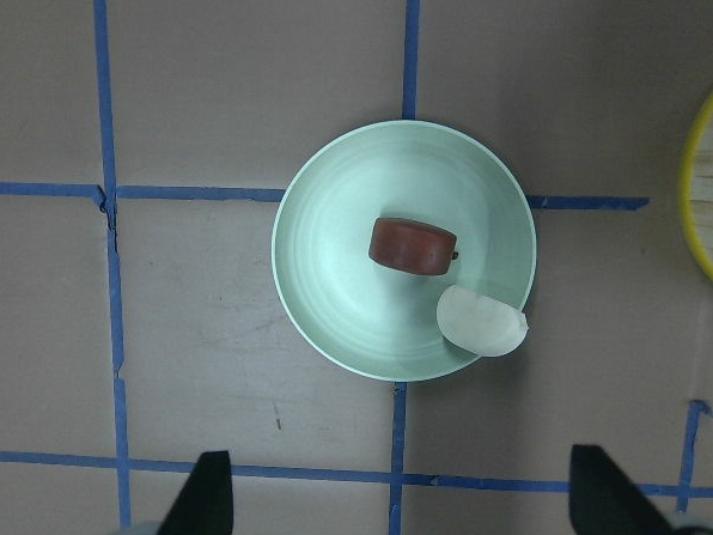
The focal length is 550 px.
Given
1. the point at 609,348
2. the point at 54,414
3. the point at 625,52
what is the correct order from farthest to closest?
the point at 54,414, the point at 609,348, the point at 625,52

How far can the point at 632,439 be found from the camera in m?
0.457

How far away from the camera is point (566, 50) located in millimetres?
409

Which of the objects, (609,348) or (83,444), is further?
(83,444)

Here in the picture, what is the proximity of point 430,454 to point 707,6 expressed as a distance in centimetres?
40.2

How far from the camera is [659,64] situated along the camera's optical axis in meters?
0.407

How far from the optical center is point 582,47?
0.408 m

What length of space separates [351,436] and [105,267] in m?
0.247

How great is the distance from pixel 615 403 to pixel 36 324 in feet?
1.591

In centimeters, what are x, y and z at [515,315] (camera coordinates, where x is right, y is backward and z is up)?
(11.0, -38.5, -3.3)

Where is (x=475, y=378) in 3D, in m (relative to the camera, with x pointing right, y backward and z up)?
(0.098, -0.456, -0.091)

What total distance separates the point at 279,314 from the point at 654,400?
0.313 meters

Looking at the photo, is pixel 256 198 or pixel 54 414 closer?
pixel 256 198

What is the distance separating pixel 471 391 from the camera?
0.458m

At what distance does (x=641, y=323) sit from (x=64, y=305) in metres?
0.471

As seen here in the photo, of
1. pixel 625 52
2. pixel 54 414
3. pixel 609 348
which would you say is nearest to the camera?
pixel 625 52

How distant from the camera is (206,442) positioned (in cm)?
47.7

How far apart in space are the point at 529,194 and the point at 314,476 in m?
0.295

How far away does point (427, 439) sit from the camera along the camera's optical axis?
467mm

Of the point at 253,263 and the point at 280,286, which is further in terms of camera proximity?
the point at 253,263

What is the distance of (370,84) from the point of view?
420 millimetres

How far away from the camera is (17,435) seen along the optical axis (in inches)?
19.08

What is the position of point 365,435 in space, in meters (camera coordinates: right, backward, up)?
(0.008, -0.468, -0.141)
